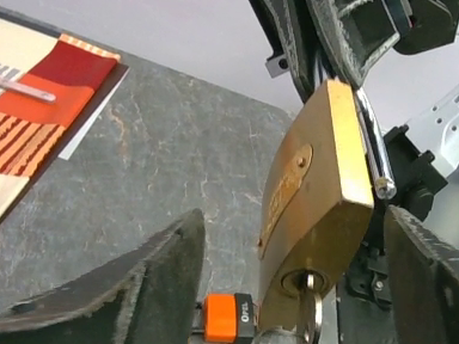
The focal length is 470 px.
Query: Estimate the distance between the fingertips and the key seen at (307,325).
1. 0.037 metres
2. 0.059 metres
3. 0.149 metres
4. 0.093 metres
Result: 1. 0.037 metres
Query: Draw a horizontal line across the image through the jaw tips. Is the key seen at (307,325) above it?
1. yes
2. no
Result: 2. no
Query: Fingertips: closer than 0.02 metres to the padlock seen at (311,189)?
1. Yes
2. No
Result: 2. No
